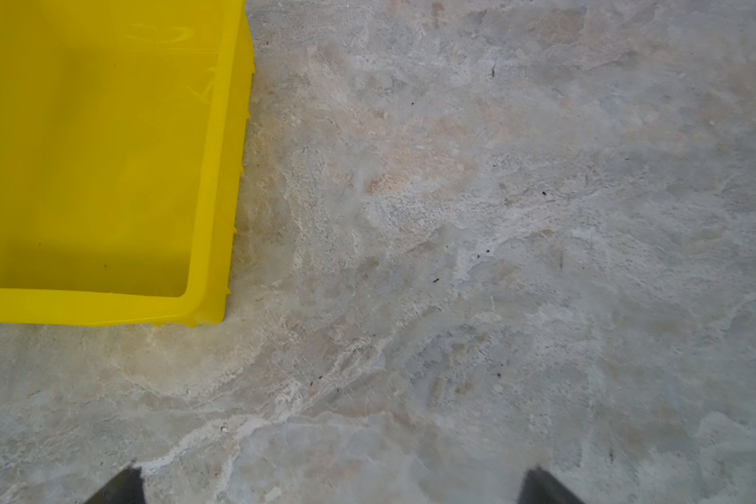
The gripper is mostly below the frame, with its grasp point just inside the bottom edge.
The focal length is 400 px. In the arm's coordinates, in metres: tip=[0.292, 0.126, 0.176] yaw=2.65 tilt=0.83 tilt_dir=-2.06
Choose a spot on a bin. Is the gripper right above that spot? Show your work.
Bin: at (60, 144)
Going straight down, the gripper lands at: (336, 448)
Error right in the picture ≈ -0.218 m
Error up in the picture ≈ 0.209 m
Picture right, in the arm's axes = (cos(yaw), sin(yaw)) = (cos(2.65), sin(2.65)) = (-0.882, 0.472)
Picture up, in the arm's axes = (-sin(yaw), cos(yaw)) = (-0.472, -0.882)
Move = error right × picture right + error up × picture up = -0.218 × (-0.882, 0.472) + 0.209 × (-0.472, -0.882) = (0.094, -0.287) m
New position = tip + move = (0.292, 0.126) + (0.094, -0.287) = (0.386, -0.161) m
Length of the move = √(0.094² + (-0.287)²) = 0.302 m
Lined up (within 0.02 m)? 0.302 ≥ 0.02, so no
